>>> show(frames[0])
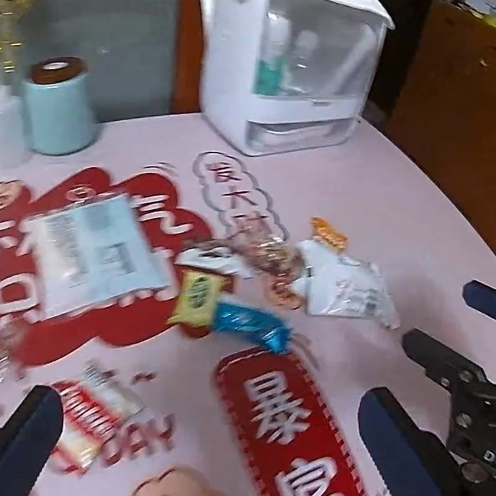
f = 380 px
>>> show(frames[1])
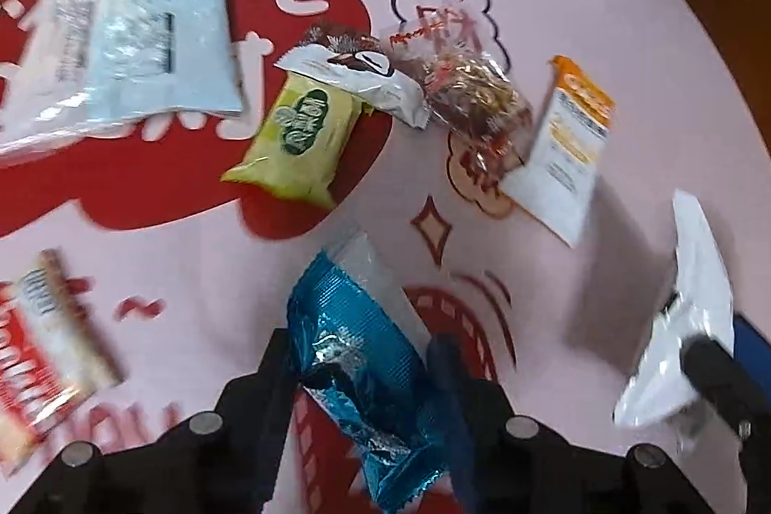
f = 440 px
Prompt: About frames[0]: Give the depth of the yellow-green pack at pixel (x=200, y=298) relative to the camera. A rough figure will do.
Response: 38cm

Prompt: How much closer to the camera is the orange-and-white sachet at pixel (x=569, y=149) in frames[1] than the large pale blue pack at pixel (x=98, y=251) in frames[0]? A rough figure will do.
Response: 18cm

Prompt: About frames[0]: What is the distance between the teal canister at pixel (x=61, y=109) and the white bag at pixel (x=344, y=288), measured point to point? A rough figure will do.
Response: 45cm

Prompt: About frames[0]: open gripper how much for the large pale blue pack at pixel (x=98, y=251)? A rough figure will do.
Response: 12cm

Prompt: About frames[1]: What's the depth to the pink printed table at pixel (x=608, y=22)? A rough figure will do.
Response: 31cm

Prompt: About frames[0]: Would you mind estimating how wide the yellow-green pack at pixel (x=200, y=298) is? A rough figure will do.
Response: 4cm

